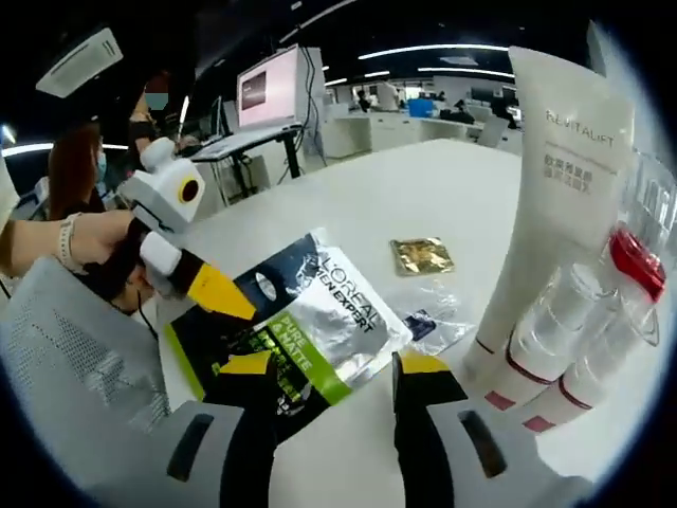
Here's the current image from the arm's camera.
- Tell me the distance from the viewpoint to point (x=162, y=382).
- Relative to the camera, point (x=162, y=382) sits at a depth of 0.143 m.
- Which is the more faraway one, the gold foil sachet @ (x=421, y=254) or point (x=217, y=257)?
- Depth comparison of the gold foil sachet @ (x=421, y=254) and point (x=217, y=257): the farther is point (x=217, y=257).
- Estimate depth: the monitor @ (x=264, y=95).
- In camera coordinates, the monitor @ (x=264, y=95) has a depth of 0.537 m.
